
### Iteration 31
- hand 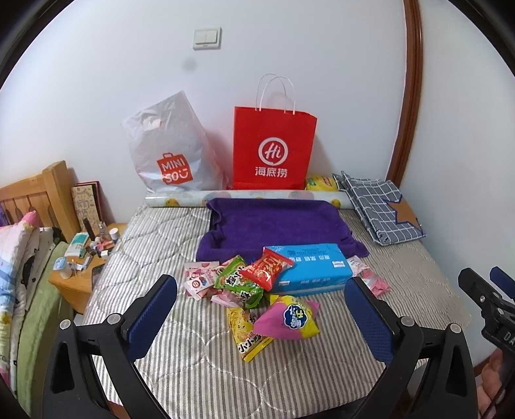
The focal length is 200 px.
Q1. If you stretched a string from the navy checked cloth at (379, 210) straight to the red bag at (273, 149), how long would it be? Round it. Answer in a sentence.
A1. They're about 39 cm apart.

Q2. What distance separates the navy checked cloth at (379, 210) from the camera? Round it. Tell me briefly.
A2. Maybe 57 cm.


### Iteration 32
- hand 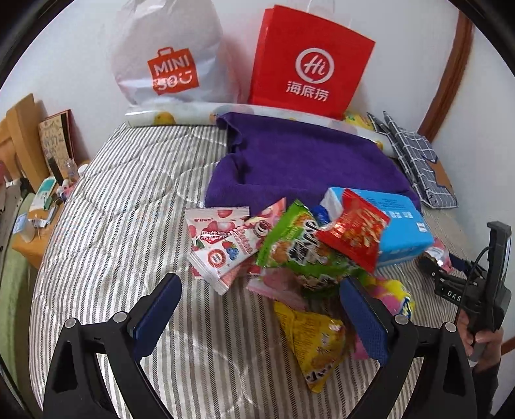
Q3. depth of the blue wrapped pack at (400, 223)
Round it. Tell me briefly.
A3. 19 cm or so.

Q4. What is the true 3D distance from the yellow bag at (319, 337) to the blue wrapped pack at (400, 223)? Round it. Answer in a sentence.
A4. The distance is about 16 cm.

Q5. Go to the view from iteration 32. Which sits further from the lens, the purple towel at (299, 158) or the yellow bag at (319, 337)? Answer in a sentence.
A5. The purple towel, it's more distant.


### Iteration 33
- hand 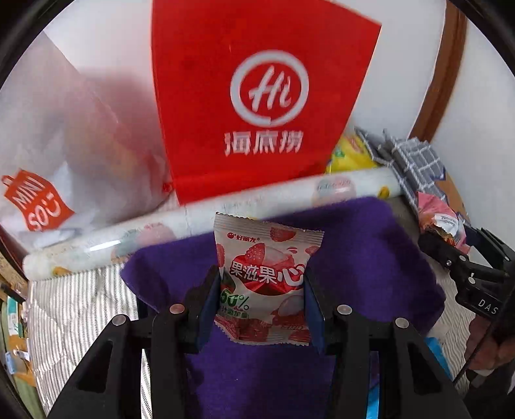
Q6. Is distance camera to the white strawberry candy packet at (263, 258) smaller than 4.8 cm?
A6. No


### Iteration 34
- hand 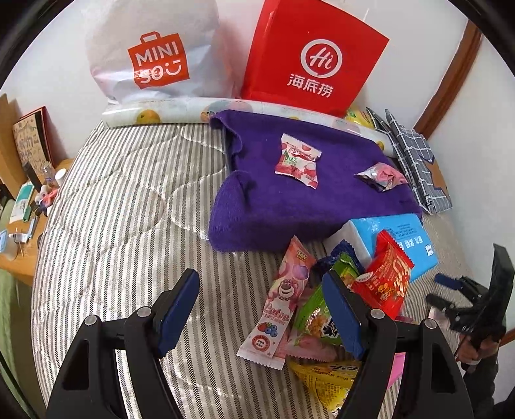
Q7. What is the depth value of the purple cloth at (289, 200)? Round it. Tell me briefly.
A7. Somewhere near 25 cm.

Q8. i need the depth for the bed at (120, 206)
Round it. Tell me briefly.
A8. Looks like 19 cm.

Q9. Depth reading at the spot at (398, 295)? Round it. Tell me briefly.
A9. Maybe 11 cm.

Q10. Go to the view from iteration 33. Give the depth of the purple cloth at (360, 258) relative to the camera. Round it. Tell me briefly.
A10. 23 cm.


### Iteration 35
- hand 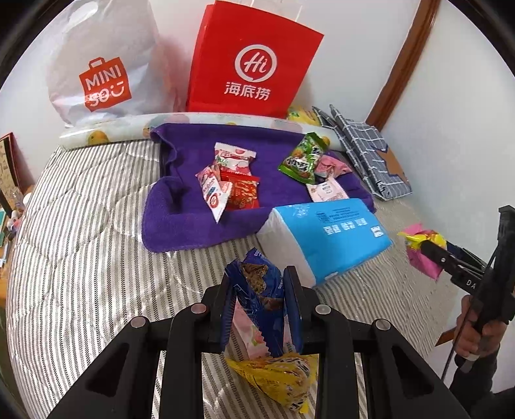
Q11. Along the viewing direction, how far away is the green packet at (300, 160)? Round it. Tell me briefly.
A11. Maybe 30 cm.

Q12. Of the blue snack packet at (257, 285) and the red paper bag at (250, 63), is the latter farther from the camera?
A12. Yes

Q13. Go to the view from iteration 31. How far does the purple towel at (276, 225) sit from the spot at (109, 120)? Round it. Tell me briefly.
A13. Close to 70 cm.

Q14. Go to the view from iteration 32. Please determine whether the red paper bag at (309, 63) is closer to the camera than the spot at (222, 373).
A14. No


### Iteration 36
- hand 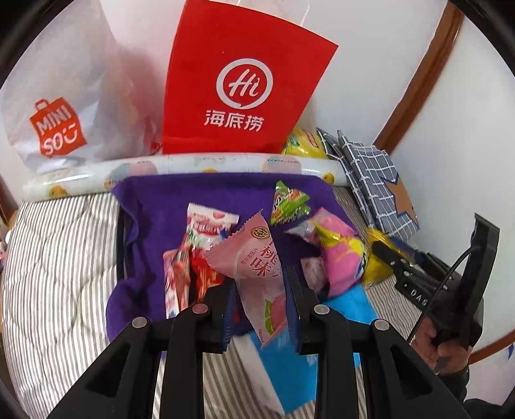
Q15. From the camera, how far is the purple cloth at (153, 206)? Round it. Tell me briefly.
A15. Maybe 25 cm.

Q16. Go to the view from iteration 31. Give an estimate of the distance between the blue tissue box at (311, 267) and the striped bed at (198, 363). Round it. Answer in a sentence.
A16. I get 24 cm.

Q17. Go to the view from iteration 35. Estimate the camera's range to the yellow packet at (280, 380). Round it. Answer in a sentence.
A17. It's roughly 10 cm from the lens.

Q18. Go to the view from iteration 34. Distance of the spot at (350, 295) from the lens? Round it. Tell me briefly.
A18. Roughly 8 cm.

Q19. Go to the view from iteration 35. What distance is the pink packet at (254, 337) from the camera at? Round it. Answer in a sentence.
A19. That's 13 cm.

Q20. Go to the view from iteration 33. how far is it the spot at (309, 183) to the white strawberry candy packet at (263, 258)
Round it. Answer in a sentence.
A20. I get 17 cm.

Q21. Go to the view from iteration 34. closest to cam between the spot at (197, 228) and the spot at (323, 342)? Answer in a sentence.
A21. The spot at (323, 342) is nearer.

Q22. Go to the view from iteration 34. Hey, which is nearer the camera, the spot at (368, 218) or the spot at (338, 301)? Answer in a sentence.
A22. The spot at (338, 301) is nearer.

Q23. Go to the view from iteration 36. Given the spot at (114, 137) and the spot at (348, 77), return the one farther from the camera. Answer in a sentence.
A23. The spot at (348, 77) is more distant.

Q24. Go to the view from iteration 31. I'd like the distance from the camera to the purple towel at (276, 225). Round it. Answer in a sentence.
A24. The camera is 52 cm from the purple towel at (276, 225).

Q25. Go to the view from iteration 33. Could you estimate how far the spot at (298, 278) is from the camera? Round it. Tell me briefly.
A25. Estimated at 10 cm.

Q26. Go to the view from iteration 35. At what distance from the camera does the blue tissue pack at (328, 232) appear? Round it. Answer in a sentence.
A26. It's about 19 cm away.

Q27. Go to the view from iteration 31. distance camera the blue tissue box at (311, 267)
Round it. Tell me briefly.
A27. Maybe 33 cm.

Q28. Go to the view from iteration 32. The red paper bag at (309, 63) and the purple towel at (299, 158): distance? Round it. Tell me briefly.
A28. Roughly 22 cm.

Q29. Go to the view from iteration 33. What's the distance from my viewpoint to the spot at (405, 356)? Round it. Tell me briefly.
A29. 4 cm from the camera.

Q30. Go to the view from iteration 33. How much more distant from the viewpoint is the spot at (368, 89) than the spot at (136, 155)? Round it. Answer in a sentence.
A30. That's about 13 cm.

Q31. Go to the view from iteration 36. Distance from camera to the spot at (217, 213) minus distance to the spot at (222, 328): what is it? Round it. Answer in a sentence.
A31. The gap is 19 cm.

